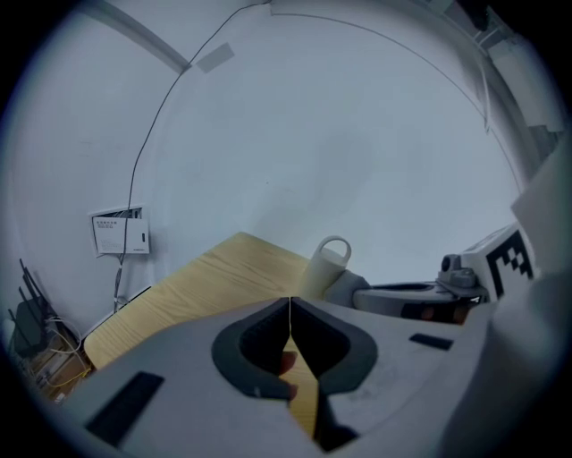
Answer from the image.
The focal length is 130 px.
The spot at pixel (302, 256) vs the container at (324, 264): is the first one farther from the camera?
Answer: yes
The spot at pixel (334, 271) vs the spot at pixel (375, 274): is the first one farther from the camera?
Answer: no
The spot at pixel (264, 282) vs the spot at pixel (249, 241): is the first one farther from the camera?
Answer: no
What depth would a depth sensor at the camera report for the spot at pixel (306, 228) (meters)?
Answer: about 0.554 m
